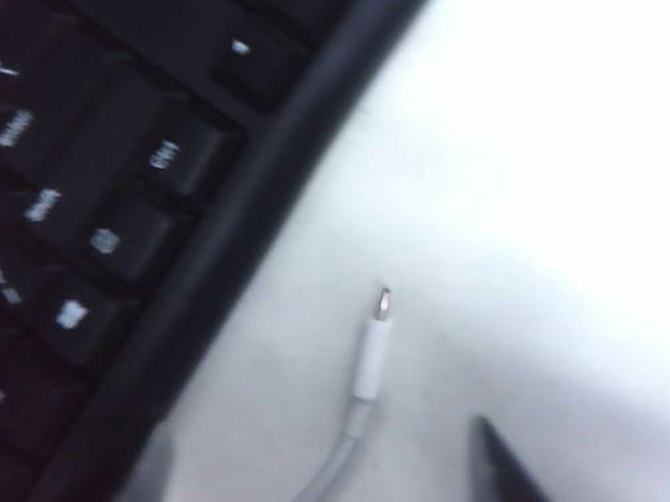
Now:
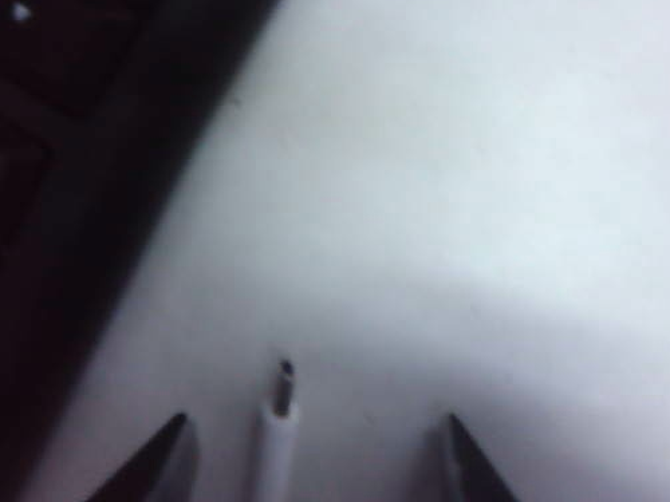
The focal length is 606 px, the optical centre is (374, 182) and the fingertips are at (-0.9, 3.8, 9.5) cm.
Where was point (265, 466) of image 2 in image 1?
[367, 354]
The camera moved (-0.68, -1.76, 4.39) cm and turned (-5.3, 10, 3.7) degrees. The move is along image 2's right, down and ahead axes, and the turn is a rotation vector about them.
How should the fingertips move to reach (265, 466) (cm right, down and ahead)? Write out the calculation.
Same point in image 1: (367, 354)
Lens distortion: small
Without the rotation = (367, 354) rotated by (5.3, -10, -3.7) degrees = (271, 300)
Parallax in y = 300 - 466 = -166 px
Pixels from centre = 300 - 182 = 118 px
Depth = (focal length * move down - pixels from centre * move ahead) / parallax = (606 * (-1.76) - 118 * 4.39) / (-166) = (-1066.56 - 518.02) / (-166) = -1584.58 / (-166) = 9.5 cm
Right of the camera = (x - centre x) * depth / focal length = (265 - 374) * 9.5 / 606 = -1.7 cm
Down from the camera = (y - centre y) * depth / focal length = (466 - 182) * 9.5 / 606 = 4.5 cm
Offset = (right, down, depth) - fingertips = (-1.7, 4.5, 9.5) - (-0.9, 3.8, 9.5) = (-0.8, 0.7, 0.0) cm
Between the fingers? yes
